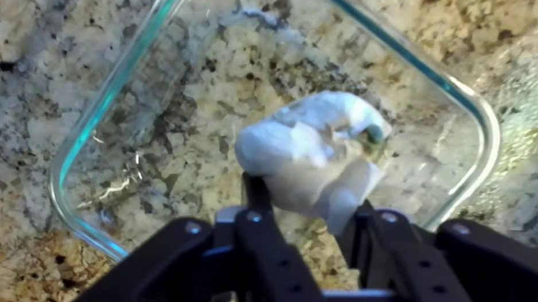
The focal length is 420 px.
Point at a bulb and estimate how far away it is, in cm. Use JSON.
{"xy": [306, 149], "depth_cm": 15.1}
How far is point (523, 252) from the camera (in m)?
0.110
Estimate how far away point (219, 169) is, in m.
0.258
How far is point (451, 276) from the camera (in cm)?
9.4
